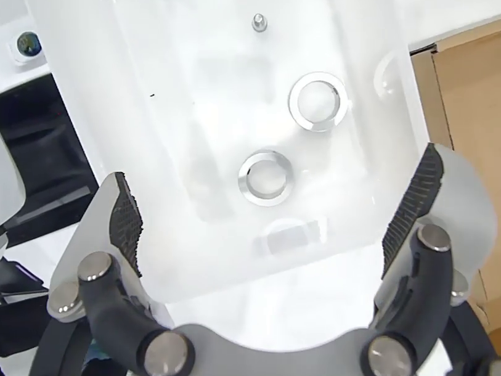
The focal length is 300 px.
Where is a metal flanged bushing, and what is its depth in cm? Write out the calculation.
Position in the image: (317, 77)
Opposite edges: (318, 72), (318, 132)
Span in the image = 132 - 72 = 60 px
Real span ≈ 5.0 cm
Depth = focal length · real span / span in the image = 300 · 5.0 / 60 = 25.0 cm
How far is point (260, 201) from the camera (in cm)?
27.4
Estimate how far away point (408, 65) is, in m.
0.167
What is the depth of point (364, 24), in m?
0.250
